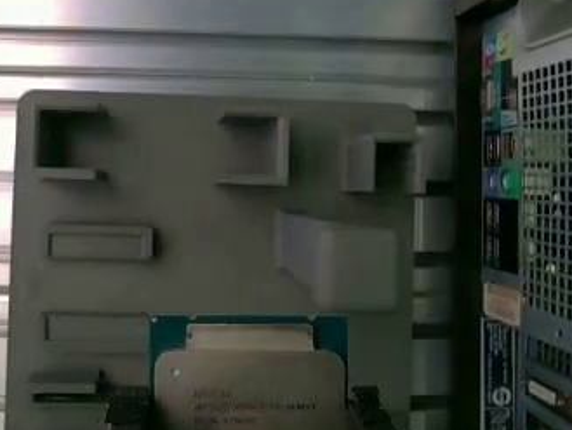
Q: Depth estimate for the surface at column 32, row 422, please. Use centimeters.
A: I'd estimate 36.1 centimeters.
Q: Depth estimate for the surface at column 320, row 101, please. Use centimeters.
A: I'd estimate 38.1 centimeters.
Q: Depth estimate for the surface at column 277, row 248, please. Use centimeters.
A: I'd estimate 37.9 centimeters.
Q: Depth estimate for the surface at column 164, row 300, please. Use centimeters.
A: I'd estimate 37.1 centimeters.
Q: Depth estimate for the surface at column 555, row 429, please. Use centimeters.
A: I'd estimate 34.8 centimeters.
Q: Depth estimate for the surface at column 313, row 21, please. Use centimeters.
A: I'd estimate 38.4 centimeters.
